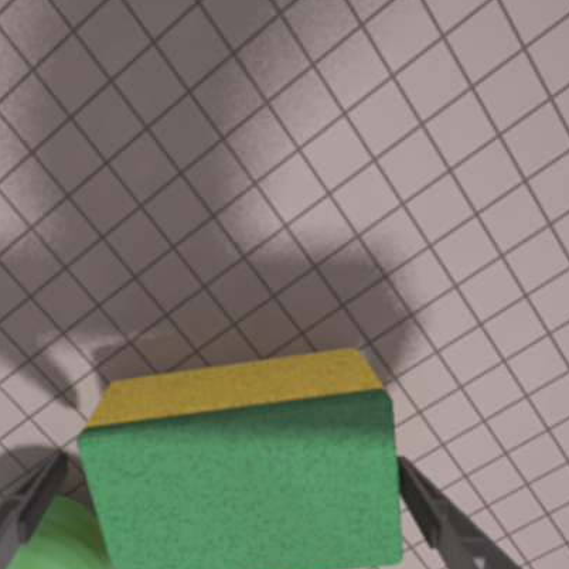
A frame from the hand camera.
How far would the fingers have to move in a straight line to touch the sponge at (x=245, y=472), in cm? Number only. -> 1.5
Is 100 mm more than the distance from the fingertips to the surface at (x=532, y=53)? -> nope
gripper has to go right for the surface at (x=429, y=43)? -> yep
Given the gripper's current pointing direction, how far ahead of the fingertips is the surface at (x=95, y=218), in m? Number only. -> 0.025
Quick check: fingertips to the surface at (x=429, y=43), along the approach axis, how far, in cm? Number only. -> 2.2
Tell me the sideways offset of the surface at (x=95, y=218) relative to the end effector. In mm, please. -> 46 left
